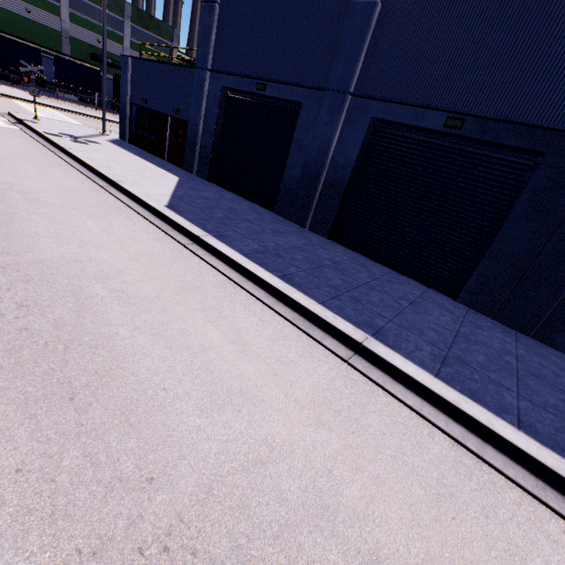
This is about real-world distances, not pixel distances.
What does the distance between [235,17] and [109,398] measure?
15695mm

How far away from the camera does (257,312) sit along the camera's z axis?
558cm

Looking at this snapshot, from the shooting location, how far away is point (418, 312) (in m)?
7.20

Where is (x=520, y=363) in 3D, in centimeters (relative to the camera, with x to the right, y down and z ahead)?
(526, 178, 624)

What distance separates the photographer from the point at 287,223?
11609mm

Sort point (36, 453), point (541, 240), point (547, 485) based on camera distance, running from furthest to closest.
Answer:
point (541, 240) → point (547, 485) → point (36, 453)

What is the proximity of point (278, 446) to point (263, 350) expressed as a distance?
63.2 inches

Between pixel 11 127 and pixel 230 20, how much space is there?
12.4 meters

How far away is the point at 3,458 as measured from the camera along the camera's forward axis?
2.44m

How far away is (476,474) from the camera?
3.65 meters

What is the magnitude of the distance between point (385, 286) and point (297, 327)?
391 cm

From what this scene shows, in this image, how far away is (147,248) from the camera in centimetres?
673

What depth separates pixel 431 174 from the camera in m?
9.04

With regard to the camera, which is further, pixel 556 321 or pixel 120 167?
pixel 120 167

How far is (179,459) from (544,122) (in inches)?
410

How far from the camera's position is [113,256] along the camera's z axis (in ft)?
19.6

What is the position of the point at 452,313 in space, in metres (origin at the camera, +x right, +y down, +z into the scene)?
(4.67, 0.86, 7.77)

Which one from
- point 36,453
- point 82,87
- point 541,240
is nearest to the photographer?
point 36,453

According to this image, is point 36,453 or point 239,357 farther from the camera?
point 239,357

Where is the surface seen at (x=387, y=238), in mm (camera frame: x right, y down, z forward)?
(3796, -1586, 10250)

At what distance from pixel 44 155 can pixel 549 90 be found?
1684cm

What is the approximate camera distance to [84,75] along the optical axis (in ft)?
127

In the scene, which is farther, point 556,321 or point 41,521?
point 556,321
